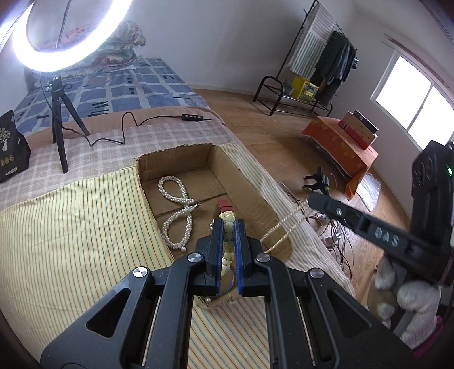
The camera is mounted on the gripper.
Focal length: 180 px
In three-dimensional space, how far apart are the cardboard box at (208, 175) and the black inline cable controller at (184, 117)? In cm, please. 24.9
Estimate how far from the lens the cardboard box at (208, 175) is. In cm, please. 36.7
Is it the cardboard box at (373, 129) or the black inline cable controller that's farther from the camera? cardboard box
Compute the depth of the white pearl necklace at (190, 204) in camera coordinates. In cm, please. 29.8
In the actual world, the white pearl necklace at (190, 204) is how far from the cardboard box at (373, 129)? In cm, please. 191.0
